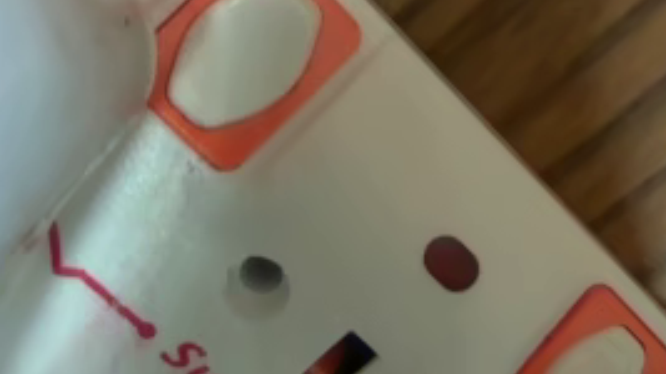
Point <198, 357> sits 9.0 cm from the camera.
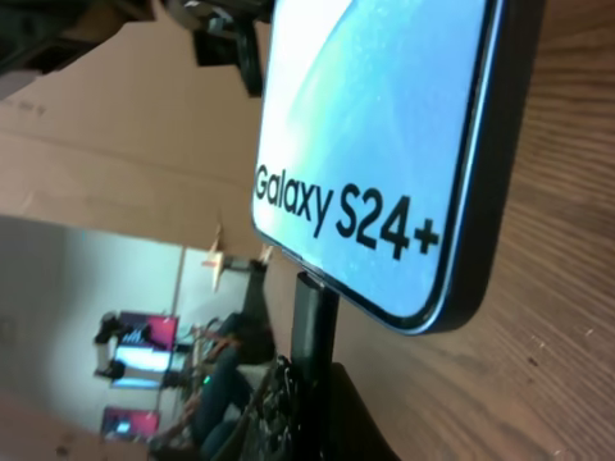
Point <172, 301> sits 367.7 cm from the camera.
